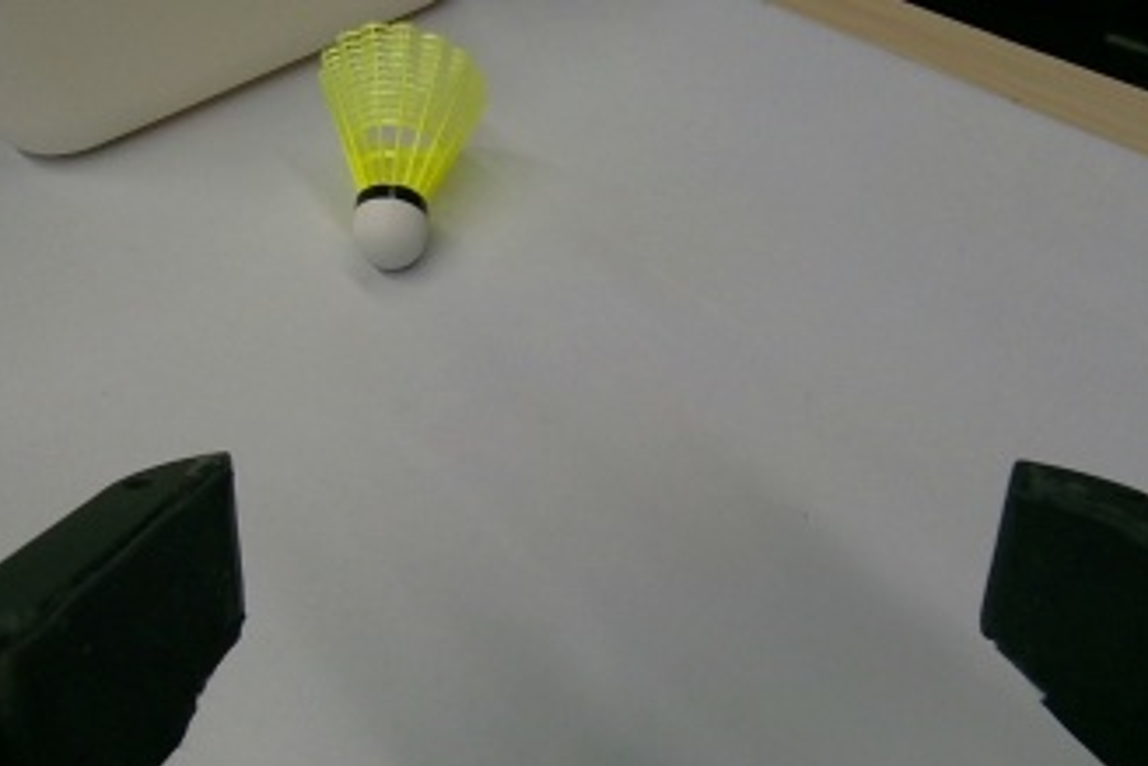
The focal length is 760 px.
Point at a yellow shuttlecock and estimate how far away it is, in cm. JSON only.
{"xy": [397, 78], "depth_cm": 27.3}
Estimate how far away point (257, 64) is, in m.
0.35
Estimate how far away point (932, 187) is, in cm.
30.6
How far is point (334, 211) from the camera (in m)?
0.30
